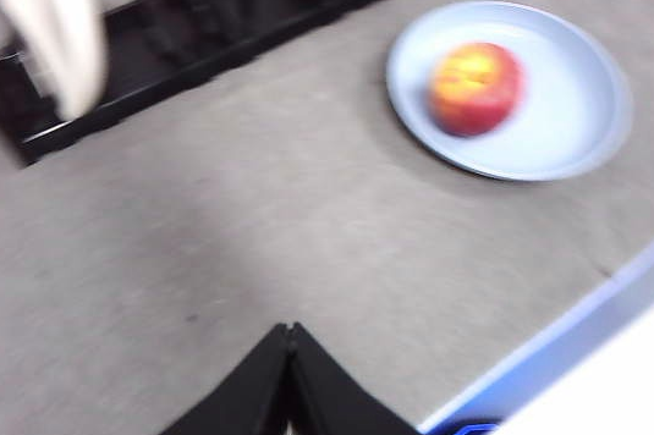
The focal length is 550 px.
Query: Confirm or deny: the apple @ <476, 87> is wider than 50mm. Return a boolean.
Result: True
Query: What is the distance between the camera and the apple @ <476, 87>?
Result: 44.5cm.
